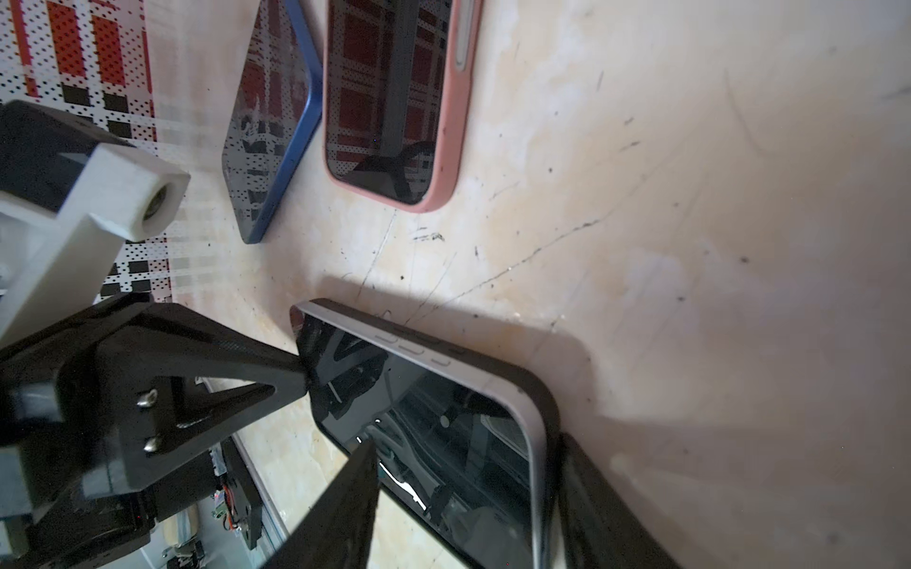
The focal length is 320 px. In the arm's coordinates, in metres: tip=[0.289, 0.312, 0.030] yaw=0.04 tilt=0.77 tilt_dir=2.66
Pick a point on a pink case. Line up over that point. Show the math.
Pink case: at (457, 79)
Spot straight below the gripper: (474, 446)
Gap right in the image ≈ -0.007 m
Gap up in the image ≈ 0.104 m
Image right, in the arm's axes = (cos(yaw), sin(yaw)) = (cos(0.04), sin(0.04)) = (0.999, 0.040)
Image up, in the arm's axes = (-sin(yaw), cos(yaw)) = (-0.040, 0.999)
Move = gap right × image right + gap up × image up = -0.007 × (0.999, 0.040) + 0.104 × (-0.040, 0.999) = (-0.011, 0.104) m
New position = tip + move = (0.289, 0.312) + (-0.011, 0.104) = (0.278, 0.416) m
Length of the move = √((-0.011)² + 0.104²) = 0.105 m
Lined up before the move (within 0.02 m)? 0.105 ≥ 0.02, so no
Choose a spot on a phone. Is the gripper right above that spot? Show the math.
Phone: at (400, 48)
Spot straight below the gripper: (474, 446)
Gap right in the image ≈ -0.029 m
Gap up in the image ≈ 0.119 m
Image right, in the arm's axes = (cos(yaw), sin(yaw)) = (cos(0.04), sin(0.04)) = (0.999, 0.040)
Image up, in the arm's axes = (-sin(yaw), cos(yaw)) = (-0.040, 0.999)
Move = gap right × image right + gap up × image up = -0.029 × (0.999, 0.040) + 0.119 × (-0.040, 0.999) = (-0.034, 0.118) m
New position = tip + move = (0.289, 0.312) + (-0.034, 0.118) = (0.255, 0.430) m
Length of the move = √((-0.034)² + 0.118²) = 0.123 m
Lined up (within 0.02 m)? 0.123 ≥ 0.02, so no
